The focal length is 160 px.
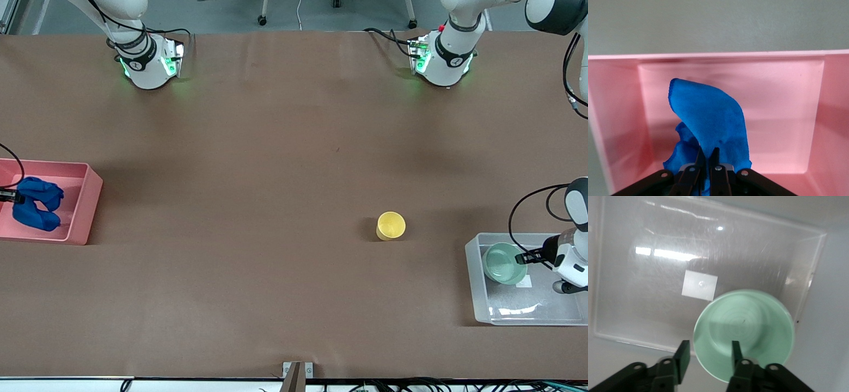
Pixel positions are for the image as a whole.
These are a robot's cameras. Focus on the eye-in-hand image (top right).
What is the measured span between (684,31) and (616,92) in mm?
132

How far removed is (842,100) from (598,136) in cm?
32.4

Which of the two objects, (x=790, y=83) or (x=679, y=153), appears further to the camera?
(x=790, y=83)

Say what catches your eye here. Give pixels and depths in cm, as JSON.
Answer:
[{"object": "cloth", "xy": [706, 118], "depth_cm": 15.6}]

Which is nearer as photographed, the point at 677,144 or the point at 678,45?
the point at 677,144

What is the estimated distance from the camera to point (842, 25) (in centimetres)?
23.2

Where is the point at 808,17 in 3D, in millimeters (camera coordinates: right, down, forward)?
(131, -120, 230)

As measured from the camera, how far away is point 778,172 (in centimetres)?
31.1

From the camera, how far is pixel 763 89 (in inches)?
10.38

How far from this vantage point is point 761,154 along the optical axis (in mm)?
301

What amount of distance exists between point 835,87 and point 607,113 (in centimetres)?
31.7

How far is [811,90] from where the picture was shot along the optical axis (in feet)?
0.86

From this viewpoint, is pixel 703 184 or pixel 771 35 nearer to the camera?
pixel 703 184

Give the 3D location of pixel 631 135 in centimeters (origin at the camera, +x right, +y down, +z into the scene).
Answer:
(-13.9, 5.9, 24.8)

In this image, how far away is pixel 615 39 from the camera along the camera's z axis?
0.25 meters

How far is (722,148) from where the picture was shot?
15.9 cm

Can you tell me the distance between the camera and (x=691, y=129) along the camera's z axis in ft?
0.50

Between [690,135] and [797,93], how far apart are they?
189 millimetres
